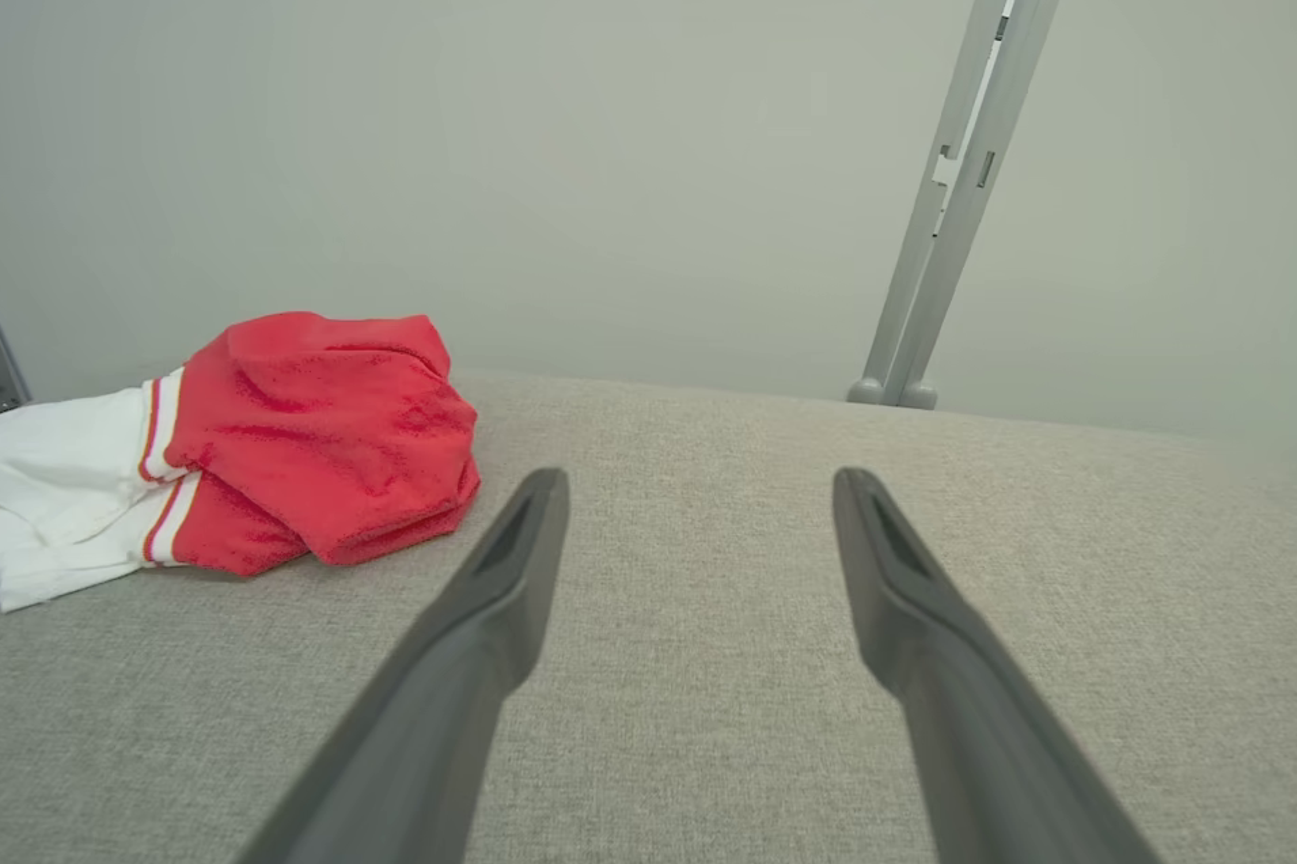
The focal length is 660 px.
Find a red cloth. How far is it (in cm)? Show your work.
Location: (321, 417)
Opposite edges: (160, 453), (473, 423)
Span in the image = sqrt((473 - 160)**2 + (453 - 423)**2) = 314 px
Actual span ~ 12.3 cm
Depth = focal length * actual span / span in the image = 660 * 12.3 / 314 = 25.9 cm
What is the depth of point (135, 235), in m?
0.64
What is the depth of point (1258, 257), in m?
0.69
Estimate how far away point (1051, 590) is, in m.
0.30
